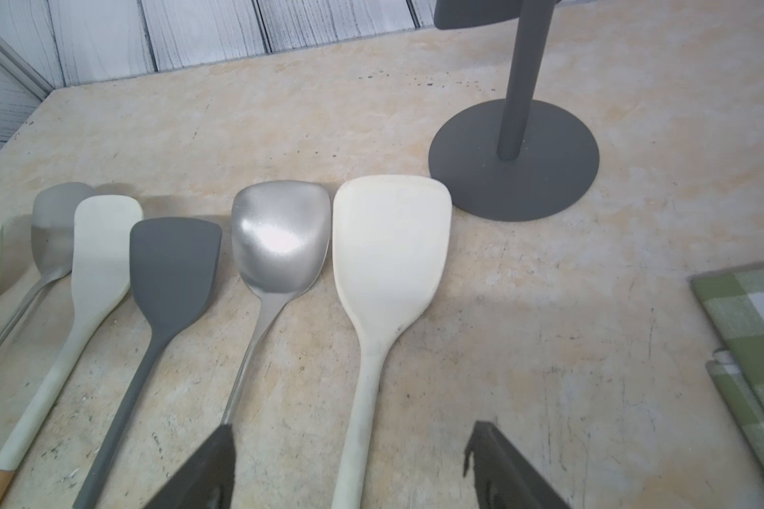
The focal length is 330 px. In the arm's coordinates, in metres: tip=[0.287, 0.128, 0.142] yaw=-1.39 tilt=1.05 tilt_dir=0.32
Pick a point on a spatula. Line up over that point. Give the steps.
Spatula: pixel (393, 211)
Spot straight below the gripper: (408, 451)
Error right in the picture ≈ 0.004 m
Error up in the picture ≈ 0.139 m
Picture right, in the arm's axes = (cos(yaw), sin(yaw)) = (cos(-1.39), sin(-1.39)) = (0.180, -0.984)
Picture up, in the arm's axes = (-sin(yaw), cos(yaw)) = (0.984, 0.180)
Move = error right × picture right + error up × picture up = 0.004 × (0.180, -0.984) + 0.139 × (0.984, 0.180) = (0.137, 0.021) m
Target = tip + move = (0.287, 0.128) + (0.137, 0.021) = (0.424, 0.149) m
Length of the move = √(0.137² + 0.021²) = 0.139 m
Lined up before moving (within 0.02 m)? 0.139 ≥ 0.02, so no
